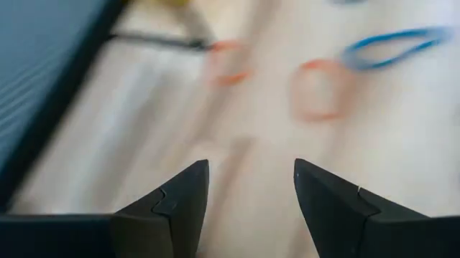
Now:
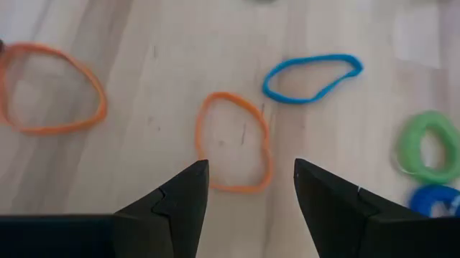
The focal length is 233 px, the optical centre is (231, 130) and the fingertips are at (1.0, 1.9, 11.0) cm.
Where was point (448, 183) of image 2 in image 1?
out of view
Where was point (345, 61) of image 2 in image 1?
[421, 35]
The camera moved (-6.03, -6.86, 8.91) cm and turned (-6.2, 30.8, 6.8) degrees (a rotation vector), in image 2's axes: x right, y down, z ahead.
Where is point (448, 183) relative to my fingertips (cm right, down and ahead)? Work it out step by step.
In image 1: out of view, so can't triangulate
Depth by eye ≈ 16.2 cm
Right of the camera = (x − centre x) × depth / focal length = (448 − 231) × 16.2 / 233 = 15.1 cm
Down from the camera = (y − centre y) × depth / focal length = (183 − 130) × 16.2 / 233 = 3.7 cm
From the fingertips = (right, down, depth) − fingertips = (15.1, 3.7, 16.2) − (1.0, 1.9, 11.0) = (14.1, 1.8, 5.2) cm
Is that point where the fingertips would close? no
